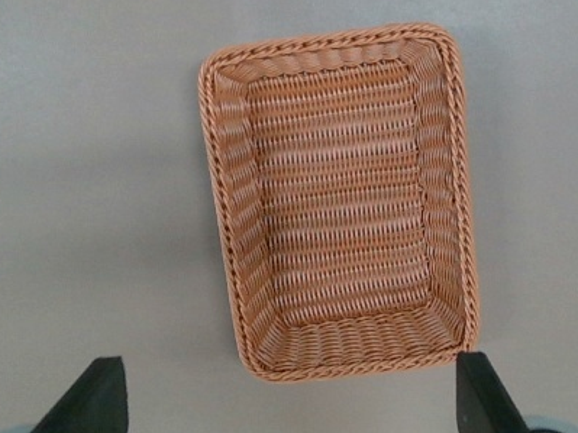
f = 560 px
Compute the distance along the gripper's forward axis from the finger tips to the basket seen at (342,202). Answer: Roughly 43.5 centimeters.
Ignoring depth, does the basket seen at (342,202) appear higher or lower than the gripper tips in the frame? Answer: Higher.
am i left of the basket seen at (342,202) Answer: yep
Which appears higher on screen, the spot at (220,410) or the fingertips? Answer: The fingertips.
